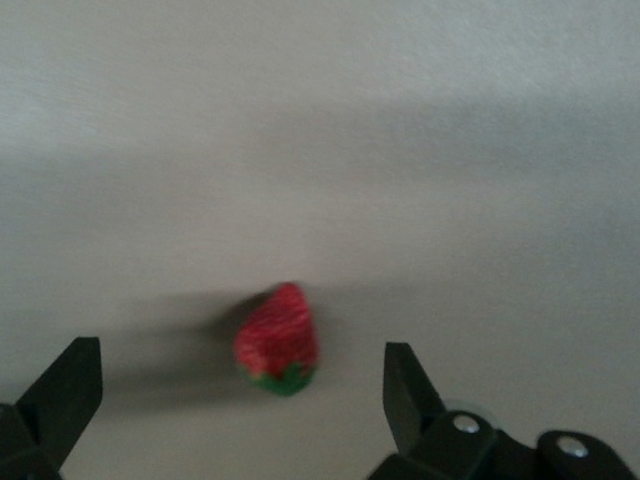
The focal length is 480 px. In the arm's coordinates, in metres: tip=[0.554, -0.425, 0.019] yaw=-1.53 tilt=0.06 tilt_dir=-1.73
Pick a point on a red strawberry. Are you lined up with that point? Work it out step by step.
Red strawberry: pixel (276, 350)
Spot straight below the gripper: (243, 363)
Gap right in the picture ≈ 0.011 m
Gap up in the picture ≈ 0.006 m
Picture right, in the arm's axes = (cos(yaw), sin(yaw)) = (cos(-1.53), sin(-1.53)) = (0.041, -0.999)
Picture up, in the arm's axes = (-sin(yaw), cos(yaw)) = (0.999, 0.041)
Move = gap right × picture right + gap up × picture up = 0.011 × (0.041, -0.999) + 0.006 × (0.999, 0.041) = (0.006, -0.011) m
New position = tip + move = (0.554, -0.425) + (0.006, -0.011) = (0.560, -0.436) m
Distance to move = √(0.006² + (-0.011)²) = 0.013 m
Lined up (within 0.02 m)? 0.013 < 0.02, so yes
